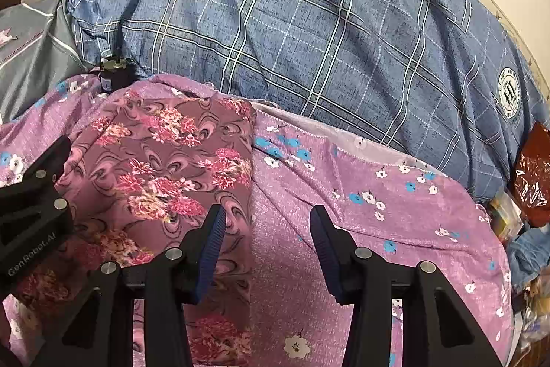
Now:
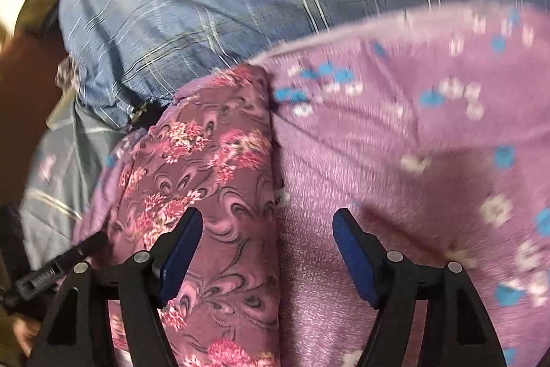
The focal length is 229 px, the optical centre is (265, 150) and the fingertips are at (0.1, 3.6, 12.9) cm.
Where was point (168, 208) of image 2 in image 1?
[159, 183]
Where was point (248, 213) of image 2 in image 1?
[244, 218]
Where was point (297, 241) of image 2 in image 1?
[258, 250]
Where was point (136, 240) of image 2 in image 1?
[116, 197]
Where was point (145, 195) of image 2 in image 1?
[130, 157]
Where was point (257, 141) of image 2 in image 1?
[248, 169]
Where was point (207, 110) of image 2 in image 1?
[207, 119]
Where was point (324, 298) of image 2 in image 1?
[274, 294]
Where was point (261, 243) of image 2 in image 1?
[249, 243]
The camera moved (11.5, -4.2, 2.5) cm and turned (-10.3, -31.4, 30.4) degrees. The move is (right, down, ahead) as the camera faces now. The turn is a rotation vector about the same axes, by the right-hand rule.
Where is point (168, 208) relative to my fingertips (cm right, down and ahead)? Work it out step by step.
In image 1: (159, 183)
Lens distortion: small
Without the rotation = (159, 183) rotated by (10.3, 31.4, -30.4) degrees = (305, 155)
Shift in x = 305 - 168 = 137 px
Pixels from centre = 305 - 265 = 40 px
Depth = (focal length * move right - pixels from centre * move ahead) / shift = (229 * 11.5 - 40 * 2.5) / 137 = (2633.5 - 100) / 137 = 2533.5 / 137 = 18.5 cm
Right of the camera: about -8.5 cm
Down from the camera: about 5.2 cm
From the fingertips = (right, down, depth) - fingertips = (-8.5, 5.2, 18.5) - (0.1, 3.6, 12.9) = (-8.6, 1.6, 5.6) cm
If I closed now, would that point be between the fingertips? no
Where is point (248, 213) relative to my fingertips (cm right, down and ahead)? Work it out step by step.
In image 1: (244, 218)
Lens distortion: small
Without the rotation = (244, 218) rotated by (10.3, 31.4, -30.4) degrees = (402, 148)
Shift in x = 402 - 248 = 154 px
Pixels from centre = 402 - 265 = 137 px
Depth = (focal length * move right - pixels from centre * move ahead) / shift = (229 * 11.5 - 137 * 2.5) / 154 = (2633.5 - 342.5) / 154 = 2291 / 154 = 14.9 cm
Right of the camera: about -1.1 cm
Down from the camera: about 4.3 cm
From the fingertips = (right, down, depth) - fingertips = (-1.1, 4.3, 14.9) - (0.1, 3.6, 12.9) = (-1.2, 0.7, 2.0) cm
If I closed now, would that point be between the fingertips? no
